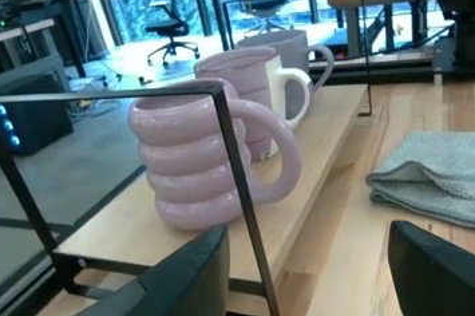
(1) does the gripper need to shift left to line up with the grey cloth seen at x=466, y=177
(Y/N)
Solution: N.
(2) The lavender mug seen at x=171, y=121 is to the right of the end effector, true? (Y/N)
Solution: N.
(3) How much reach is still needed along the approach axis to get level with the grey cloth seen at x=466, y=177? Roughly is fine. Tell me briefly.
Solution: Roughly 28 centimeters.
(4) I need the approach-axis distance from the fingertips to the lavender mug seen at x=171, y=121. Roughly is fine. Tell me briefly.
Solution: 20 centimeters ahead.
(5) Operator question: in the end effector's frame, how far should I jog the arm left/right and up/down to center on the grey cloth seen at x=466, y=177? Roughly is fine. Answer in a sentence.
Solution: It's 17 centimeters to the right and 9 centimeters down in the gripper's frame.
